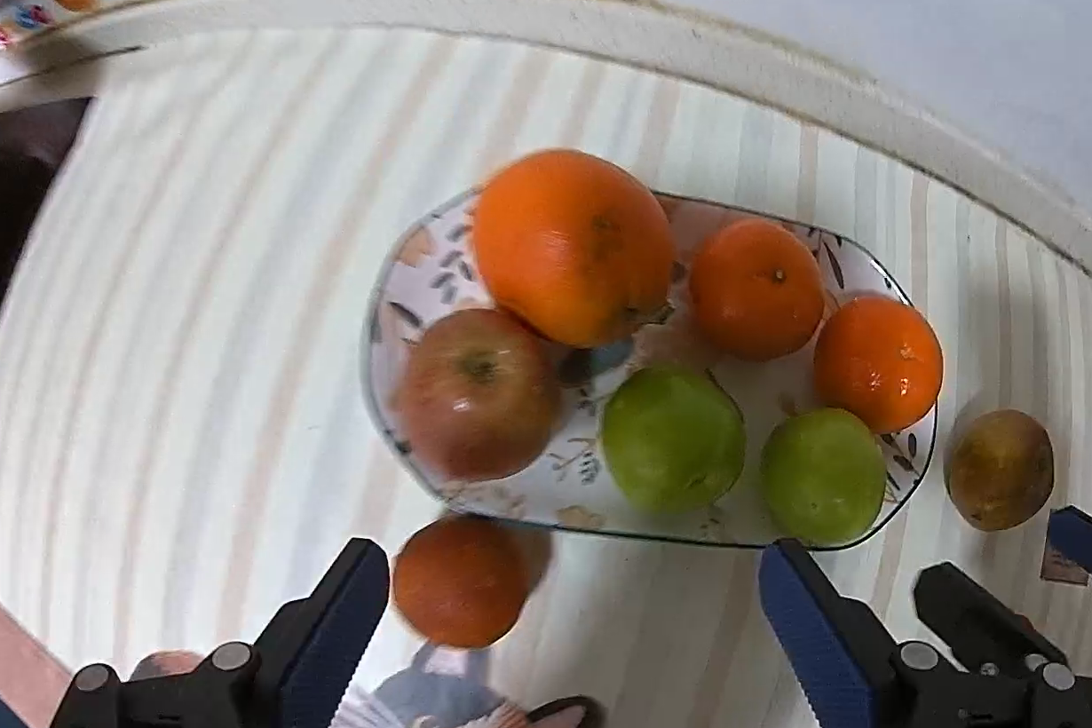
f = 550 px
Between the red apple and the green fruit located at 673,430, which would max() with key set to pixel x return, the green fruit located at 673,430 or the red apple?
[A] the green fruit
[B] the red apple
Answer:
A
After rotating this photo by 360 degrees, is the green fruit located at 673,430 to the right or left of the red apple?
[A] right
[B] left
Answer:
A
